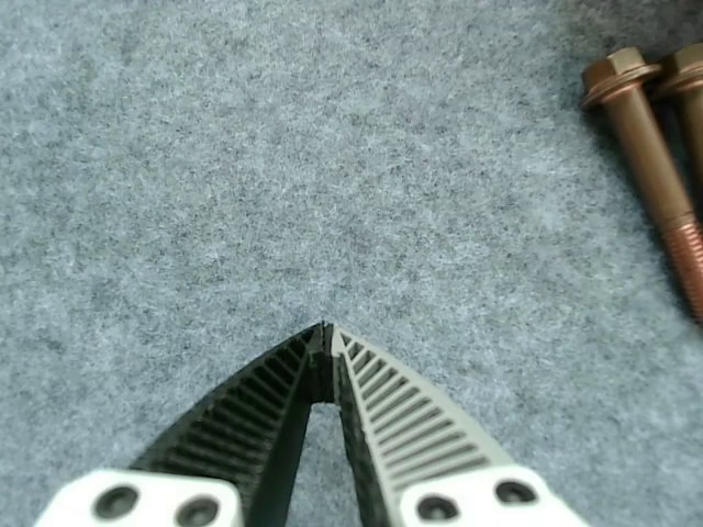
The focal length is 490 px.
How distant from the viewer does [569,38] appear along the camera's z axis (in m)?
0.14

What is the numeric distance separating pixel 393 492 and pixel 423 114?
10.3 centimetres

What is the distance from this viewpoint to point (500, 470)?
76 mm

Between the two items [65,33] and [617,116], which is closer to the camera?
[617,116]

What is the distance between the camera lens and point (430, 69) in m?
0.14

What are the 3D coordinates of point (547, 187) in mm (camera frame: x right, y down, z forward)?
(54, -21, 137)

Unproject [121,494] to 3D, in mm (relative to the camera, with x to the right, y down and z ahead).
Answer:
(-34, 34, 72)

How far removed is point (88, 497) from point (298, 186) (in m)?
0.09

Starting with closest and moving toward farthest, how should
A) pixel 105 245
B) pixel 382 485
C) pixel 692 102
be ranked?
pixel 382 485 → pixel 692 102 → pixel 105 245

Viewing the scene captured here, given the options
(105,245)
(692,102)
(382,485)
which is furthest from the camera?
(105,245)

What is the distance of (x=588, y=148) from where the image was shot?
0.14 m

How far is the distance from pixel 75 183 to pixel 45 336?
0.05 meters

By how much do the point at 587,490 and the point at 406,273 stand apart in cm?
7.2

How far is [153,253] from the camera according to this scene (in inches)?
5.68

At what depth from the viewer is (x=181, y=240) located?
0.14 metres

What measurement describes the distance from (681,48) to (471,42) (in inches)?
2.29

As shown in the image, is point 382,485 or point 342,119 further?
point 342,119

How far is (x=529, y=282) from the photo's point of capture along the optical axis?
5.28 inches

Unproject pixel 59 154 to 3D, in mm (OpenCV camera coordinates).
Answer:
(-88, -33, 150)

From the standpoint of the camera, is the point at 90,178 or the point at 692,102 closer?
the point at 692,102

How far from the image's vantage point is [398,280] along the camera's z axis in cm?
13.7

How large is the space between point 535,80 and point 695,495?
11.7 centimetres

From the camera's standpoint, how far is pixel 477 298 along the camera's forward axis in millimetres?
135
